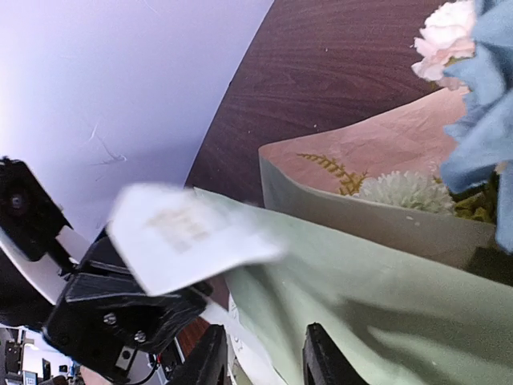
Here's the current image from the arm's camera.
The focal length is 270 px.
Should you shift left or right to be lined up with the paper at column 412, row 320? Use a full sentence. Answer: From the hand's current position, the paper at column 412, row 320 is to the right.
